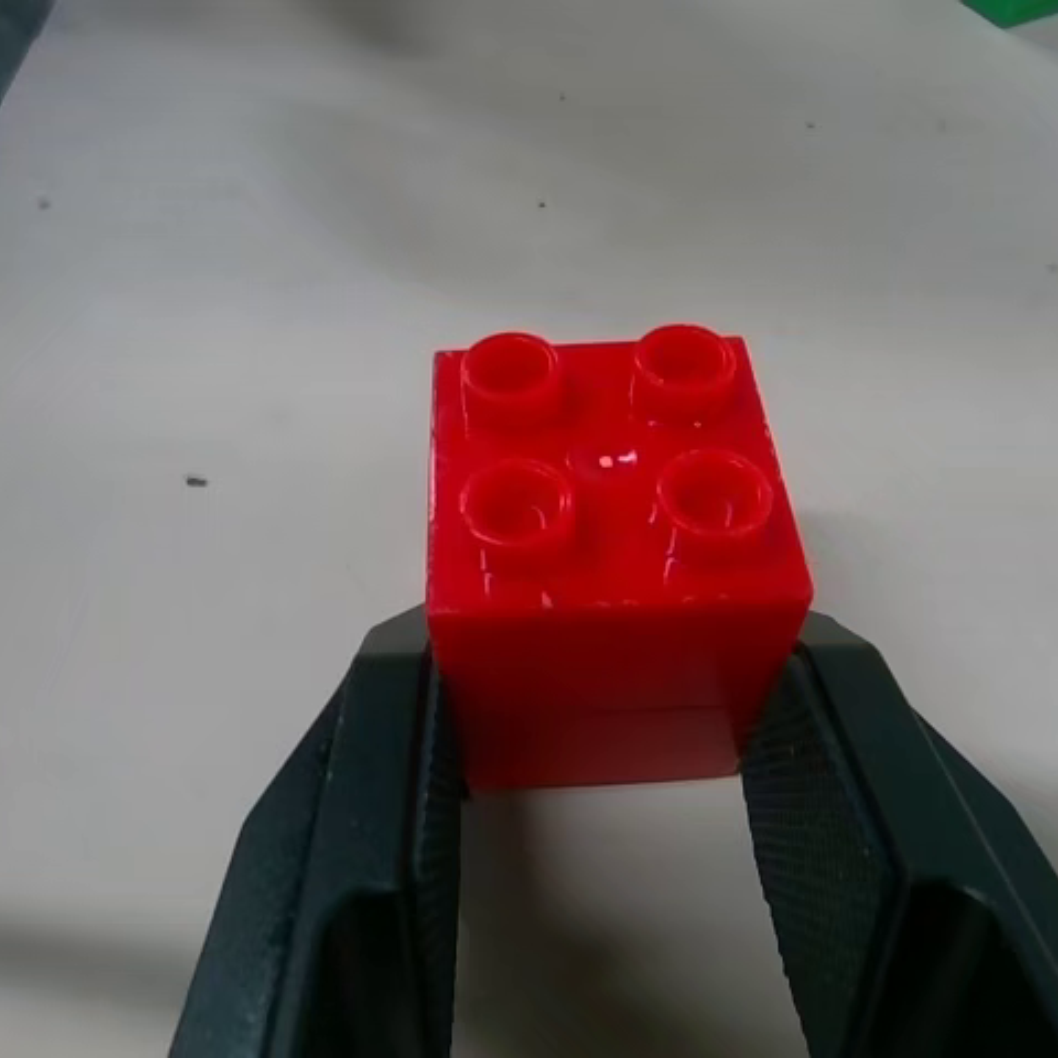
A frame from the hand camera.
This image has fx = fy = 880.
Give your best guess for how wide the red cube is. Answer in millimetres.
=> 31 mm.
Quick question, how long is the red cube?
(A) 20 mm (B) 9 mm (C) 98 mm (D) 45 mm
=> (D)
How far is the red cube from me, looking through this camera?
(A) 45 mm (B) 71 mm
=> (B)
